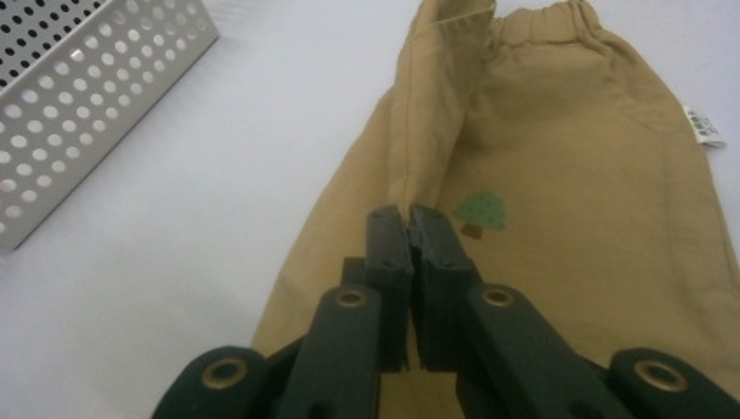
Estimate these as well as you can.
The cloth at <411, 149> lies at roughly 16 centimetres from the camera.
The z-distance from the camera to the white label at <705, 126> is 21 centimetres.
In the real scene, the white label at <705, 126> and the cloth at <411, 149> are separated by 17 centimetres, point to point.
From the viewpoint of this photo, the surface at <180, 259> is 25 centimetres away.
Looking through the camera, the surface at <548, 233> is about 20 centimetres away.
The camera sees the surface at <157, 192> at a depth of 29 centimetres.
